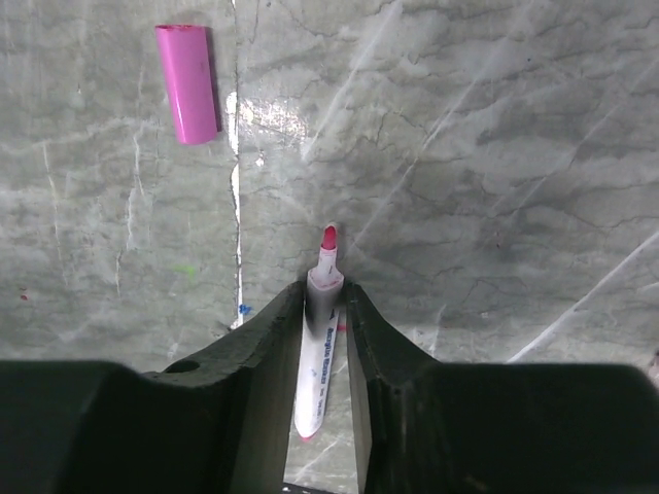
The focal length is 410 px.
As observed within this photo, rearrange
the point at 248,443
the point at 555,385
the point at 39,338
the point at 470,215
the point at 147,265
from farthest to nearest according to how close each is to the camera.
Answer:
1. the point at 39,338
2. the point at 147,265
3. the point at 470,215
4. the point at 248,443
5. the point at 555,385

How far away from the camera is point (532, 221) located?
126 mm

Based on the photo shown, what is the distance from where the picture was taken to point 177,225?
0.473 ft

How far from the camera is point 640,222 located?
4.79 inches

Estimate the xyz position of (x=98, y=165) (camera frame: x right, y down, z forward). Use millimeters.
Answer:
(-80, -27, 135)

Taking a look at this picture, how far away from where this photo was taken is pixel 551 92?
0.347 ft

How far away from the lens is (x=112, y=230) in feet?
0.49

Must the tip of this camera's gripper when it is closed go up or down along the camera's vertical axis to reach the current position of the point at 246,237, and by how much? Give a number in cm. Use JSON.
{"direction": "up", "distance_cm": 2.1}

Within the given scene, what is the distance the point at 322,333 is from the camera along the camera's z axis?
0.15 meters

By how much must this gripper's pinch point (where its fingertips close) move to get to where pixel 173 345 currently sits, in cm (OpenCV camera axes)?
(-6.7, 2.6, 3.0)

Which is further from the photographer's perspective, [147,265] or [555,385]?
[147,265]

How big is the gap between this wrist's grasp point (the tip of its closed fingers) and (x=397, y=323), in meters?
0.03

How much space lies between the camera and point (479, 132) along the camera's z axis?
11.4 centimetres

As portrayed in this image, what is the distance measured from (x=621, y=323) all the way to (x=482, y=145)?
0.283 ft

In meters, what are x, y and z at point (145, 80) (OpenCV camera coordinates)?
(-0.056, -0.048, 0.118)

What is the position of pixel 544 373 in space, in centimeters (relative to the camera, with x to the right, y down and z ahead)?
(1.8, 1.1, 3.4)

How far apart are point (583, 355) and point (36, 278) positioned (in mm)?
222

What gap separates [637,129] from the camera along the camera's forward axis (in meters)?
0.11

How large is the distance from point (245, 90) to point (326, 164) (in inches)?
1.24

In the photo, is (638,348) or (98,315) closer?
(638,348)

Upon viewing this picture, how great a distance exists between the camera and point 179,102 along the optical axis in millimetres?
111

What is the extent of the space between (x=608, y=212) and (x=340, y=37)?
9.4cm

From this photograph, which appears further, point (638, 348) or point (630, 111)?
point (638, 348)

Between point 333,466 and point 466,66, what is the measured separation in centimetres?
20.2

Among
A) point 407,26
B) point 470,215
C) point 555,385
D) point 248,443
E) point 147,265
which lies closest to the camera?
point 555,385

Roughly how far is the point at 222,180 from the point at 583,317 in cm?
13.4

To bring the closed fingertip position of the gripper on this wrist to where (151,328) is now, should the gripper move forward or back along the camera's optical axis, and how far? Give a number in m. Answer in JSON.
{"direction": "forward", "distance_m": 0.026}
